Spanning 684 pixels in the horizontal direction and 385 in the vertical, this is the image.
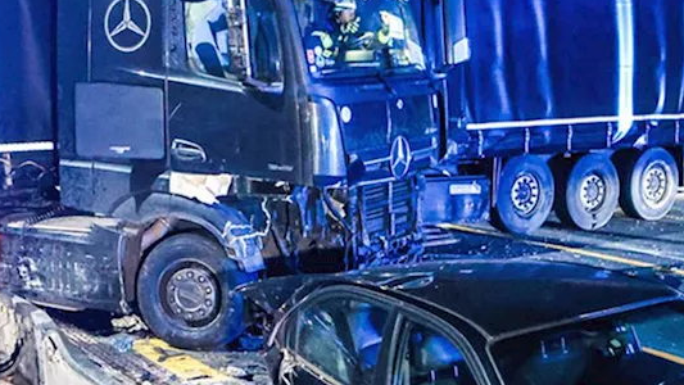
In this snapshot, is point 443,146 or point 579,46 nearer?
point 443,146

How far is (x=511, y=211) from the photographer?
1182 centimetres

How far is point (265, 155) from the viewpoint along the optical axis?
7.39 m

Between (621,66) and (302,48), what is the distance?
604 centimetres

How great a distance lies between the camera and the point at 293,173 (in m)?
7.31

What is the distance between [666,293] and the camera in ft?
14.7

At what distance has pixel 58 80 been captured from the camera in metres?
8.41

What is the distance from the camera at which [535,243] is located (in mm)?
11734

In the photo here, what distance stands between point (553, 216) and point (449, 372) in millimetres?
9191

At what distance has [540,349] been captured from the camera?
13.1 feet

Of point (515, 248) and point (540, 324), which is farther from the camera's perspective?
point (515, 248)

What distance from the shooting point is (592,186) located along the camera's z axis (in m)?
12.7

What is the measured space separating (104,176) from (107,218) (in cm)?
34

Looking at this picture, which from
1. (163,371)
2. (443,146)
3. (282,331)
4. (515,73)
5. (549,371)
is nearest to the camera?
(549,371)

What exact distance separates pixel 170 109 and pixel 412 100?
75.6 inches

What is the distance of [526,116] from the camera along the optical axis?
11.5 meters

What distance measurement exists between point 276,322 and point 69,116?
3.94 metres

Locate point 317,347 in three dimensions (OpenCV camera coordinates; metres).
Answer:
(-0.11, 0.72, 4.74)

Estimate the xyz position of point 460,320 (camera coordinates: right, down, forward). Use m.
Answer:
(0.47, 0.51, 4.07)

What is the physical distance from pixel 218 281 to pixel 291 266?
561mm

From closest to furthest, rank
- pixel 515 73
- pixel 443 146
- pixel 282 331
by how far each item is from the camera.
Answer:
pixel 282 331, pixel 443 146, pixel 515 73

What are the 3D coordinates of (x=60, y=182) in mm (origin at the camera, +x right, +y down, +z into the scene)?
(-2338, -78, 8432)

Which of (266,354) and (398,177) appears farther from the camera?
(398,177)
